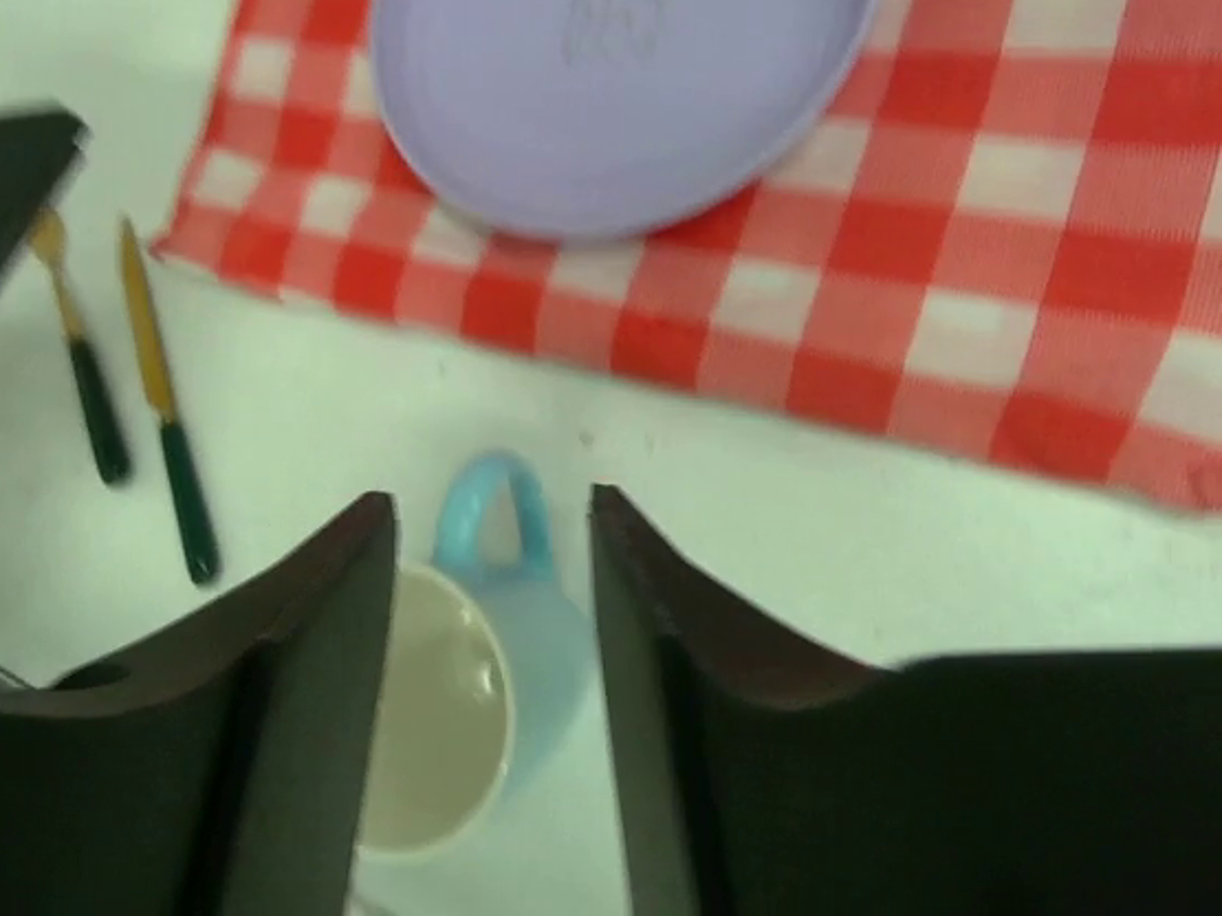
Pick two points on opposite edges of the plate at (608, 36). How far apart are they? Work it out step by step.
Actual span ≈ 18.8 cm
Opposite edges: (371, 49), (857, 49)
Apparent span = 857 − 371 = 486 px
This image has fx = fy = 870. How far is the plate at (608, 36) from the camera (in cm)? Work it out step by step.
Distance = focal length × actual span / apparent span = 870 × 18.8 / 486 = 33.7 cm
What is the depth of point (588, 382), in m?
0.340
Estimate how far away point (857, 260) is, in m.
0.285
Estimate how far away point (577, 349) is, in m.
0.325
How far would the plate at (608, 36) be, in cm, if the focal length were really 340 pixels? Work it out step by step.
Distance = focal length × actual span / apparent span = 340 × 18.8 / 486 = 13.2 cm
